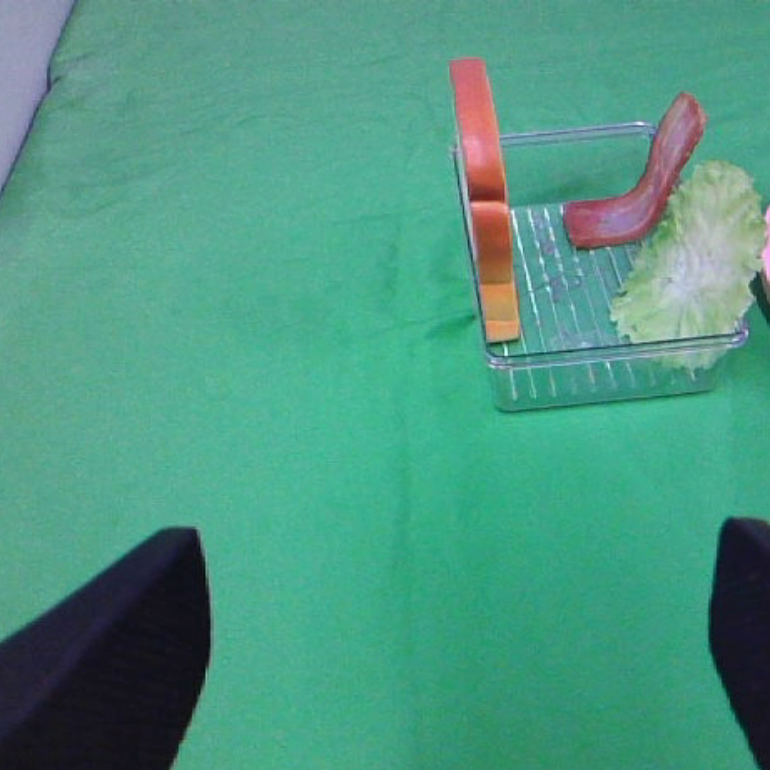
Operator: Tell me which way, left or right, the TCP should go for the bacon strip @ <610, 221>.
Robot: Right
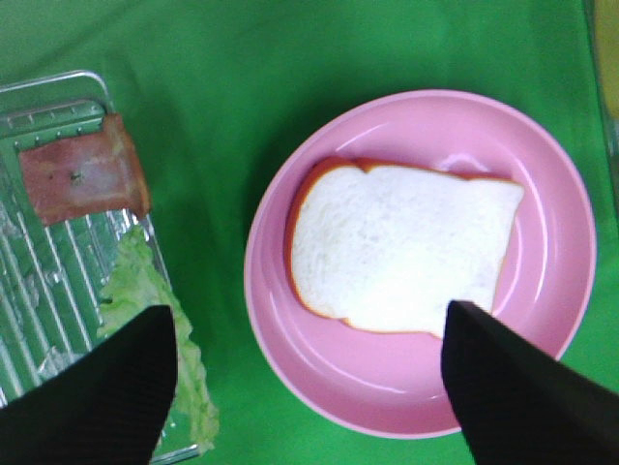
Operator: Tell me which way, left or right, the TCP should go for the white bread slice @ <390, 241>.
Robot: Right
